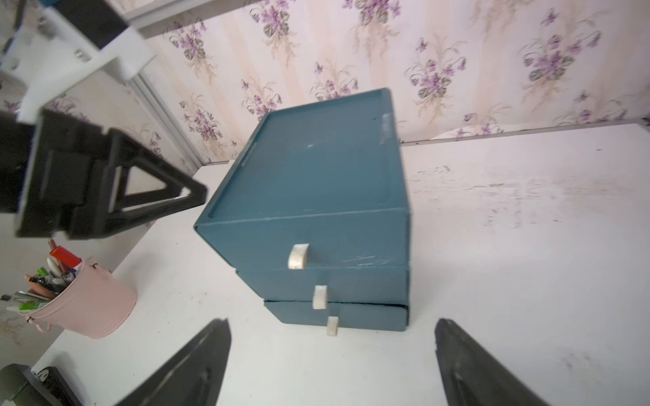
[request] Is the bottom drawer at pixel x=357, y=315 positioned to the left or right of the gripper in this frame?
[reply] right
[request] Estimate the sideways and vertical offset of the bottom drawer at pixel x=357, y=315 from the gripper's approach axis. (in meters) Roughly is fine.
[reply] 0.04 m right and 0.16 m down
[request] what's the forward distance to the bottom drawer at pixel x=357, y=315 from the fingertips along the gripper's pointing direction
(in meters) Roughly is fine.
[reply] 0.13 m
